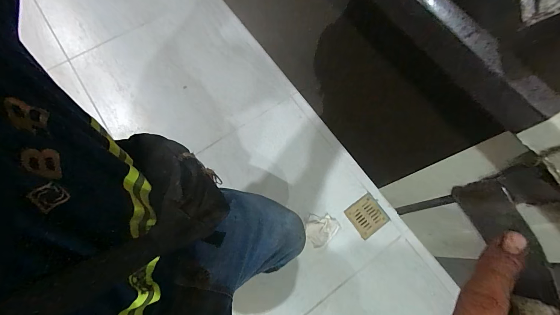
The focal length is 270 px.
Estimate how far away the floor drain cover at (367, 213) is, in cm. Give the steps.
Opposite edges: (355, 201), (377, 231)
Real size ≈ 12.1 cm
Apparent size = √((377 - 355)² + (231 - 201)²) = 37 px
Distance from the camera = focal length × real size / apparent size = 270 × 12.1 / 37 = 88.3 cm
